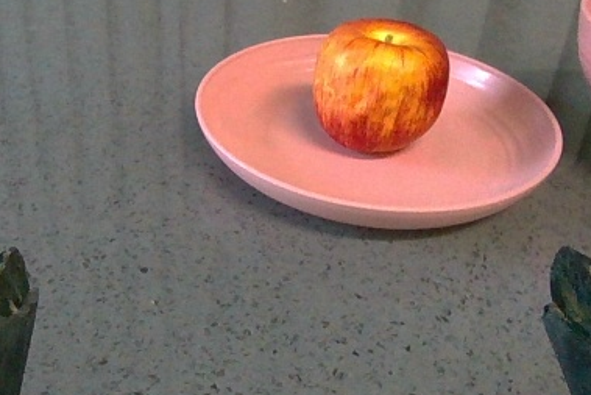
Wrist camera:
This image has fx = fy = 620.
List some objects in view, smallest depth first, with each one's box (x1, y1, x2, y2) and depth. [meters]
1. red apple: [313, 19, 449, 155], 0.300 m
2. pink plate: [195, 34, 563, 230], 0.343 m

